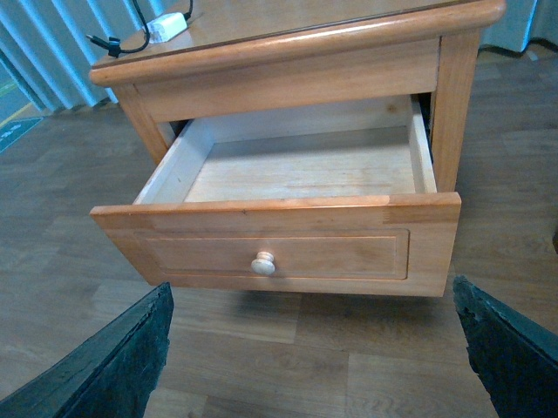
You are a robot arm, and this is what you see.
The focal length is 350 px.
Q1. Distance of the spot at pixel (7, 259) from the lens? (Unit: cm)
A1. 102.4 cm

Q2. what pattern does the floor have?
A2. wood-grain planks

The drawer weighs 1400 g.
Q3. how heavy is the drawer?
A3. The drawer weighs 1400 g.

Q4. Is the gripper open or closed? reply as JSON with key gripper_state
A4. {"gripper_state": "open"}

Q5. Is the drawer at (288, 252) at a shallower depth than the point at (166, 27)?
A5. yes

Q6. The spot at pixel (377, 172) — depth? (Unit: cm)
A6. 47.7 cm

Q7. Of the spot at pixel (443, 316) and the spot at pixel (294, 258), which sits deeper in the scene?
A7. the spot at pixel (443, 316)

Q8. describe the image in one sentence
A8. An empty wooden drawer with a pale round knob is pulled out from under a wooden tabletop, above a grey-brown wood-look floor, with dark gripper fingers at the lower left and right.

